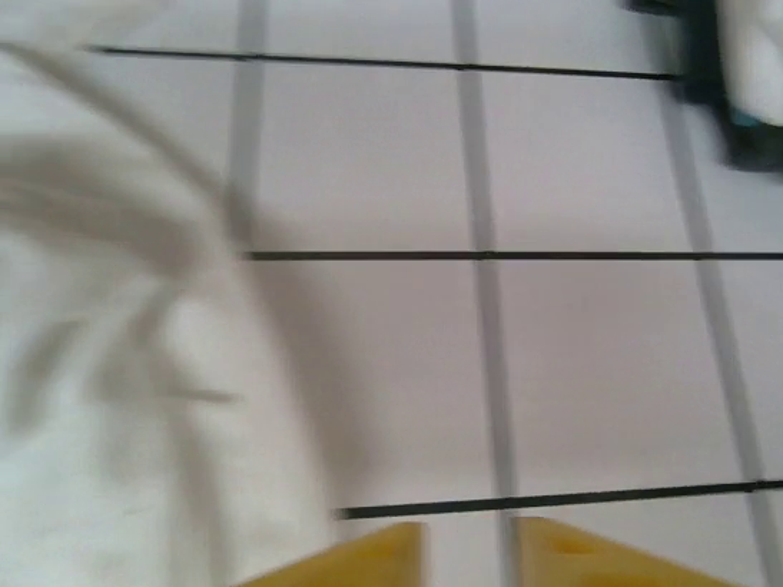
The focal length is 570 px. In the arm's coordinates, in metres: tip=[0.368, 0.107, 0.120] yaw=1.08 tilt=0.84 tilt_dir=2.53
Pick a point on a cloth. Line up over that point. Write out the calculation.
Cloth: at (100, 423)
Spot straight below the gripper: (428, 554)
Offset right in the image ≈ -0.113 m
Offset up in the image ≈ 0.043 m
Image right, in the arm's axes = (cos(yaw), sin(yaw)) = (cos(1.08), sin(1.08)) = (0.471, 0.882)
Image up, in the arm's axes = (-sin(yaw), cos(yaw)) = (-0.882, 0.471)
Move = offset right × image right + offset up × image up = -0.113 × (0.471, 0.882) + 0.043 × (-0.882, 0.471) = (-0.091, -0.079) m
Goal = tip + move = (0.368, 0.107) + (-0.091, -0.079) = (0.277, 0.028) m
Length of the move = √((-0.091)² + (-0.079)²) = 0.121 m
Lined up before the move (within 0.02 m)? 0.121 ≥ 0.02, so no
